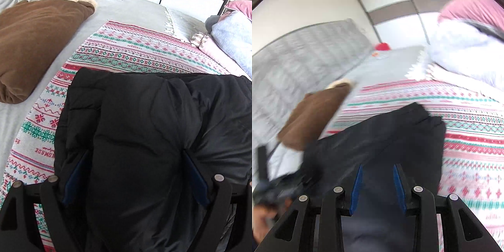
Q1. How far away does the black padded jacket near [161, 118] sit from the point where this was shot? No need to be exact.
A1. about 11 centimeters

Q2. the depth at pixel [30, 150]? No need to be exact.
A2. about 15 centimeters

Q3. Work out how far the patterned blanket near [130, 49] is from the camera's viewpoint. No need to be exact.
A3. about 31 centimeters

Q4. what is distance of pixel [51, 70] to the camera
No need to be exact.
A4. about 22 centimeters

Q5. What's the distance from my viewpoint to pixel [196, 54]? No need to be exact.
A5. about 39 centimeters

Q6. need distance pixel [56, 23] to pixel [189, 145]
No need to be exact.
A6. about 33 centimeters

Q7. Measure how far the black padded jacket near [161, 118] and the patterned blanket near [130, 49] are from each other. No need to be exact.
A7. about 27 centimeters

